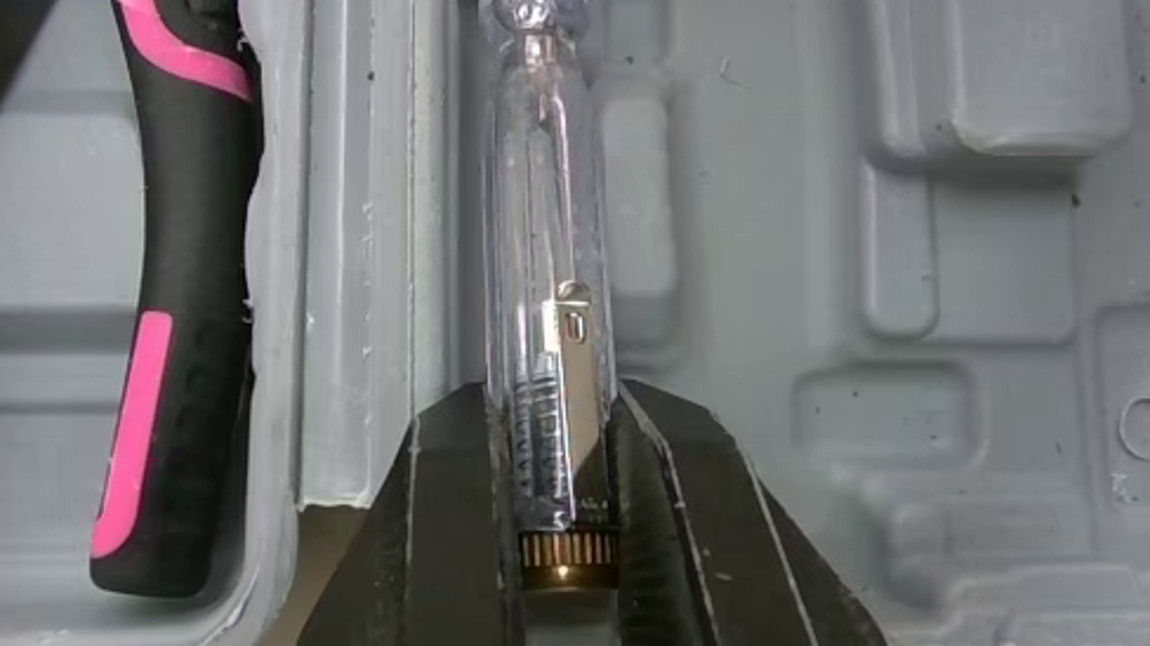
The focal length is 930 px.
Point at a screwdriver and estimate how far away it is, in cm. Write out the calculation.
Pixel: (533, 133)
Edge pixels: (487, 184), (602, 182)
Span in the image = sqrt((602 - 487)**2 + (184 - 182)**2) = 115 px
Physical span ~ 1.3 cm
Depth = focal length * physical span / span in the image = 930 * 1.3 / 115 = 10.5 cm
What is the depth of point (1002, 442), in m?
0.11
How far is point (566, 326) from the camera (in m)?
0.10
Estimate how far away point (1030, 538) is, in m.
0.11
